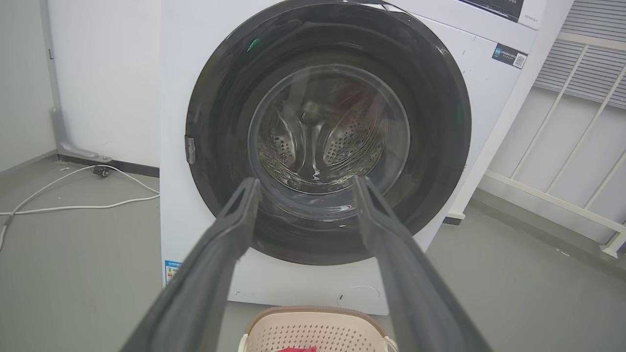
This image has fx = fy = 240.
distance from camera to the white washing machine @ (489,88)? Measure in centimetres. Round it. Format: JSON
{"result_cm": 42}
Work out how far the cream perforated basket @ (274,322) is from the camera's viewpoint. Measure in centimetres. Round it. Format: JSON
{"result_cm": 51}
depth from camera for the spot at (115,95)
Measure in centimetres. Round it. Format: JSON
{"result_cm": 95}
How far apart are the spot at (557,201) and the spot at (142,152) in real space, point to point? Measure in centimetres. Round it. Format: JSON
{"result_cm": 244}
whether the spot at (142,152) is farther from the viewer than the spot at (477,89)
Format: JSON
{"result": true}
